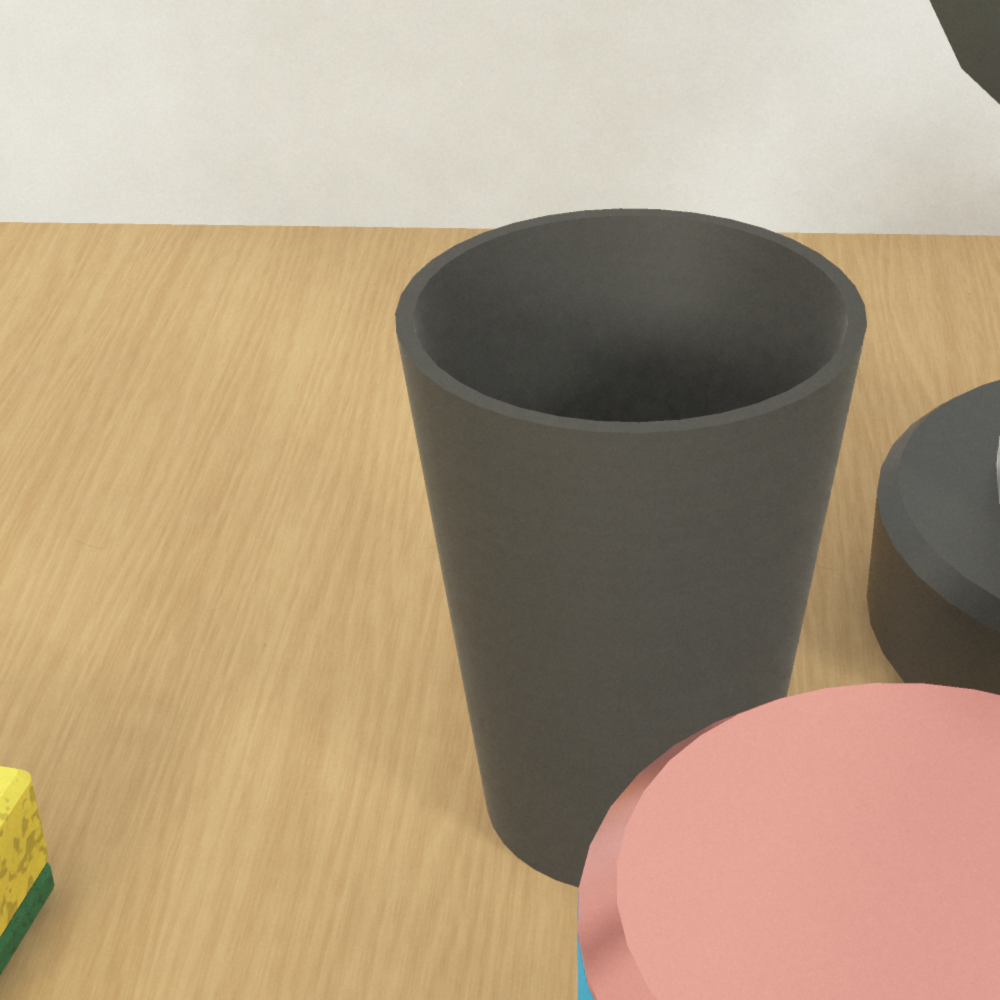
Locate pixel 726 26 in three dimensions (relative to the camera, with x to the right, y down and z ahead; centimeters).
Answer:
(6.3, -13.2, 53.7)

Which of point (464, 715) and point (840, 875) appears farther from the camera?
point (464, 715)

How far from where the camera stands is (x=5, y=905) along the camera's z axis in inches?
13.11

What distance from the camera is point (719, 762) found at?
0.213 m

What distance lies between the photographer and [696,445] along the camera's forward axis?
0.282 meters

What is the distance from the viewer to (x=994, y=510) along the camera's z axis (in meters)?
0.385

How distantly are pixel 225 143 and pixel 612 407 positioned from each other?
0.826 ft

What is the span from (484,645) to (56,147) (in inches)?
12.28

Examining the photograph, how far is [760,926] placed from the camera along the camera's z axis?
192mm

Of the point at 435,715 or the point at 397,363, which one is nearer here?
the point at 435,715

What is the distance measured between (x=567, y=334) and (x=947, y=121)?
9.49 inches

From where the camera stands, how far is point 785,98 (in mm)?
547

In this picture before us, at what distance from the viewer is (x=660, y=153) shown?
0.559 meters

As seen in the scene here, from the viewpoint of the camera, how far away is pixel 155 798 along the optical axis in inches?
14.66

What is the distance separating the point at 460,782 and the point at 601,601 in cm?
8.5

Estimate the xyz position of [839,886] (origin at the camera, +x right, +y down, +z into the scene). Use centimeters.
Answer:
(3.5, 4.0, 19.7)
